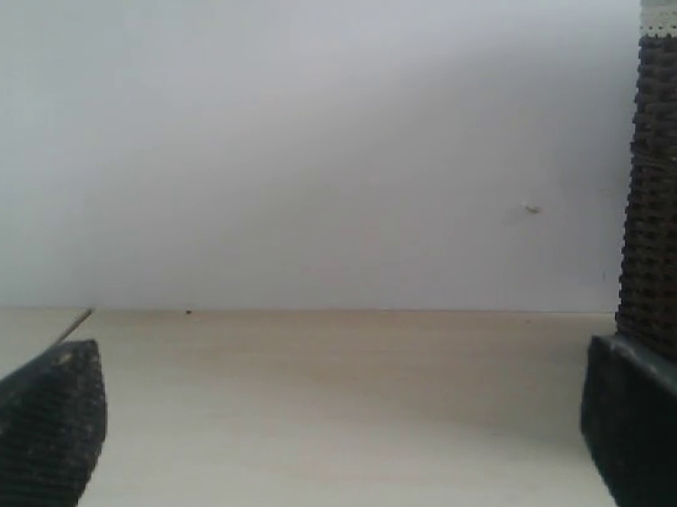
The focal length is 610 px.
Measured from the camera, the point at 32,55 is 0.640 metres away.
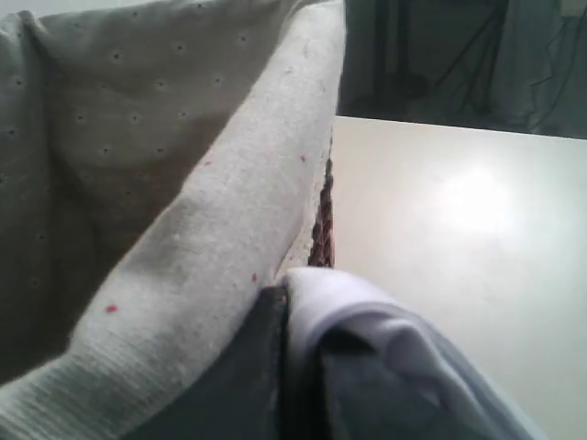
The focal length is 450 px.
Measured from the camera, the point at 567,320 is 0.506 metres away.
